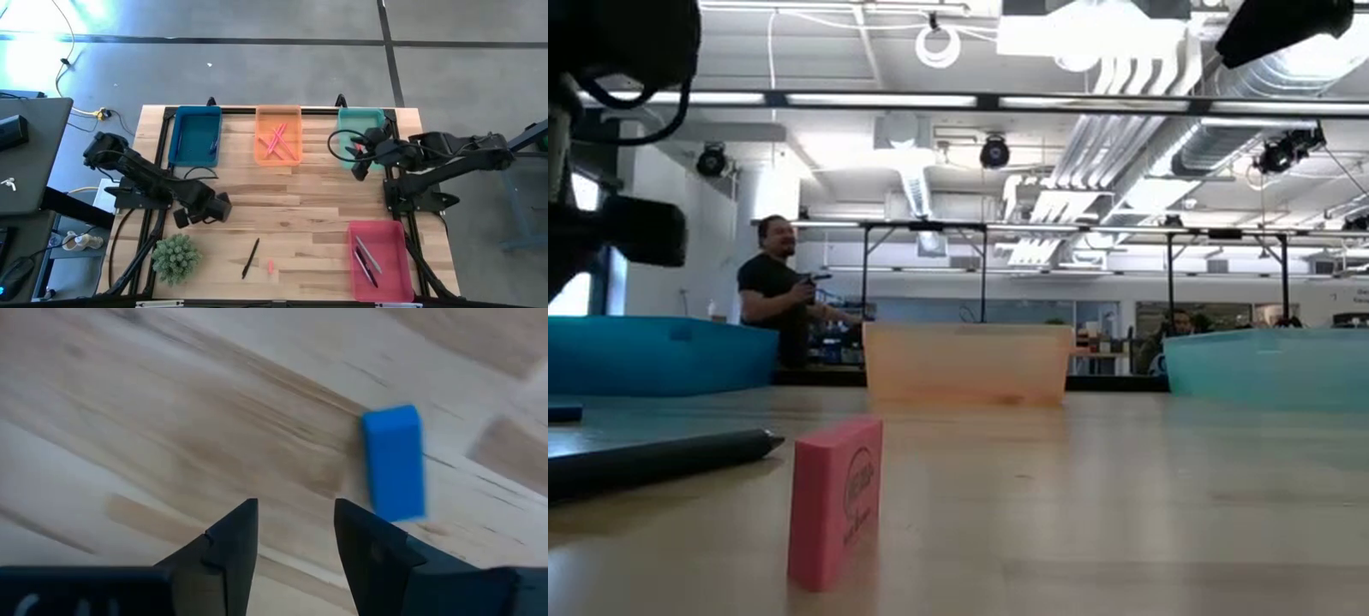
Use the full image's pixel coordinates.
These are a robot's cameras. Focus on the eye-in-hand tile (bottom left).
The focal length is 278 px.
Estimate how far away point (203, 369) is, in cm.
11.5
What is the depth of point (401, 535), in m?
0.073
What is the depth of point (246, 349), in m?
0.111
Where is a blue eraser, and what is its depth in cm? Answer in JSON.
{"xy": [394, 462], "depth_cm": 12.0}
